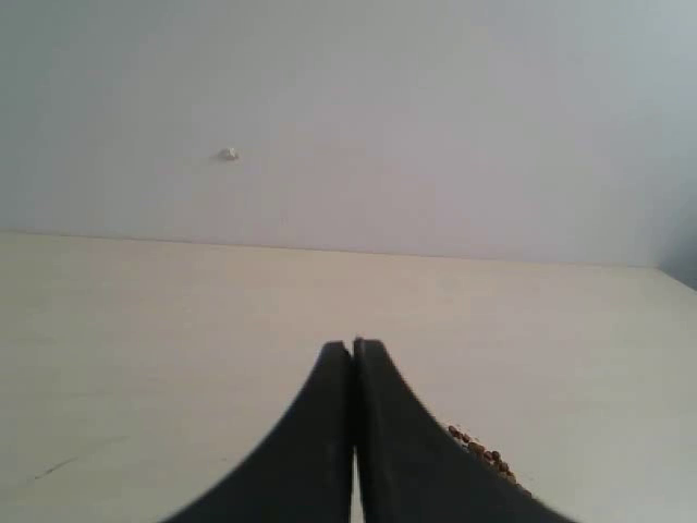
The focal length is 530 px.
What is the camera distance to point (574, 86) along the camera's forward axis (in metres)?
0.800

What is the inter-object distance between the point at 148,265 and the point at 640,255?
864mm

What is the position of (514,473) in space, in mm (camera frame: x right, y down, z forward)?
(135, 189, 434)

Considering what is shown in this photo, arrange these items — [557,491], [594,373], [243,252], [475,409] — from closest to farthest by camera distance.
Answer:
[557,491]
[475,409]
[594,373]
[243,252]

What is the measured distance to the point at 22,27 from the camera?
1.815 feet

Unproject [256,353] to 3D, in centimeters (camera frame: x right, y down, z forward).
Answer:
(-8.6, 11.2, 51.6)

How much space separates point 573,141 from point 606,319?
27.8 centimetres

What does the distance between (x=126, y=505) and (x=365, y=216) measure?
0.514 meters

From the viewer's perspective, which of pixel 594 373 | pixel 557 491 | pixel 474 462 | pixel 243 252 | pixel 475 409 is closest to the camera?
pixel 474 462

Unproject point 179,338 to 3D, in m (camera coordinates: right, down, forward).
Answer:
(-0.159, 0.096, 0.510)

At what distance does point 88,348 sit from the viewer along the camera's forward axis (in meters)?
0.469

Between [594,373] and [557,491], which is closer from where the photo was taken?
[557,491]

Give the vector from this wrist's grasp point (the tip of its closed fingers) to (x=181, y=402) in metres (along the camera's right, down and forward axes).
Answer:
(-0.134, 0.100, 0.312)

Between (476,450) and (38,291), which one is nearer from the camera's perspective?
(476,450)

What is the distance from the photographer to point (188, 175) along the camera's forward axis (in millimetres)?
673

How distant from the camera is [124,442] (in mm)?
382

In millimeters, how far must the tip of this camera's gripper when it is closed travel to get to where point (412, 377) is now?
423

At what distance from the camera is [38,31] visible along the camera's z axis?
1.834 feet

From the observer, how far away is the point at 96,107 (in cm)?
60.8

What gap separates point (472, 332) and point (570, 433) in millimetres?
168

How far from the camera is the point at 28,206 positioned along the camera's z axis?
2.060 feet

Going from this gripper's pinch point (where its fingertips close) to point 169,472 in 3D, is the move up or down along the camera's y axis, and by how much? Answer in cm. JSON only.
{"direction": "down", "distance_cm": 12.7}

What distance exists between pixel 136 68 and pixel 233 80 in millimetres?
107

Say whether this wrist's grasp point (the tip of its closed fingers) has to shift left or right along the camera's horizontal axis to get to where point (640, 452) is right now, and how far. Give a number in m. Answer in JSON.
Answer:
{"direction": "right", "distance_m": 0.268}

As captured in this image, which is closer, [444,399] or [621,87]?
[444,399]

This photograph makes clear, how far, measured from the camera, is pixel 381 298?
2.243 ft

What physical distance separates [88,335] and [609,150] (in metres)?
0.798
